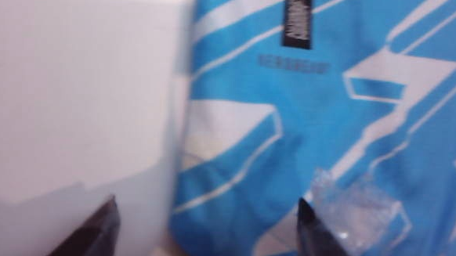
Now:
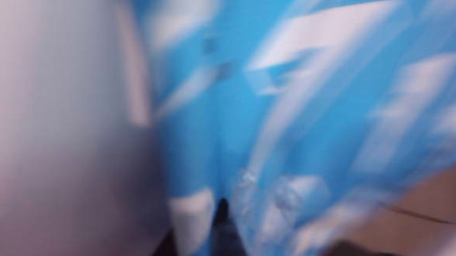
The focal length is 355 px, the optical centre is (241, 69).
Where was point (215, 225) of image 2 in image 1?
on the gripper
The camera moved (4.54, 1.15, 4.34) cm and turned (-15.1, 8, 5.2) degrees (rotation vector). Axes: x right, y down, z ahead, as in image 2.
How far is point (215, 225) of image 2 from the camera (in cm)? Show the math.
Match in image 1: it moves with the camera, so can't triangulate
Estimated depth ~ 8.4 cm
